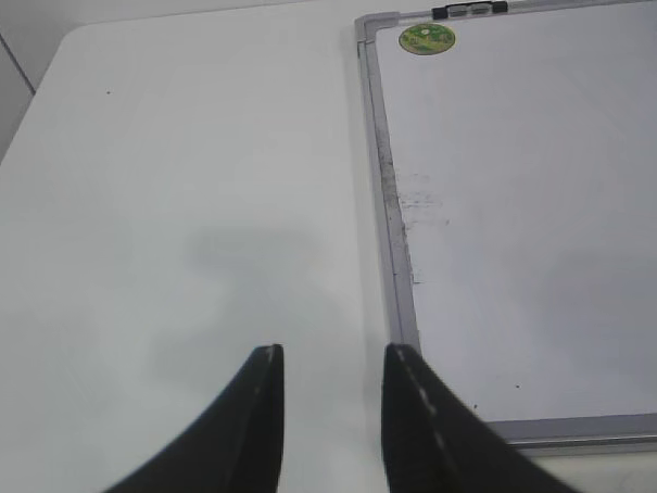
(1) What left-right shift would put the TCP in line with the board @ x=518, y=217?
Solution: The left-right offset of the board @ x=518, y=217 with respect to the end effector is 14.0 centimeters right.
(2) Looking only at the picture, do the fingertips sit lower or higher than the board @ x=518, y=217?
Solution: The fingertips are lower in the picture.
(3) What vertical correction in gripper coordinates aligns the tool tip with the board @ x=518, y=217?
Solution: The up/down move of the end effector in its own frame that lines it up with the board @ x=518, y=217 is 4.8 centimeters down.
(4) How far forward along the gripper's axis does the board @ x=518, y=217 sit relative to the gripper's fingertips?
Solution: Measured along the approach axis, the fingertips are short of the board @ x=518, y=217 by 27.6 centimeters.
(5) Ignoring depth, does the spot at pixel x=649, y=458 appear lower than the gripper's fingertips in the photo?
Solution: Yes.
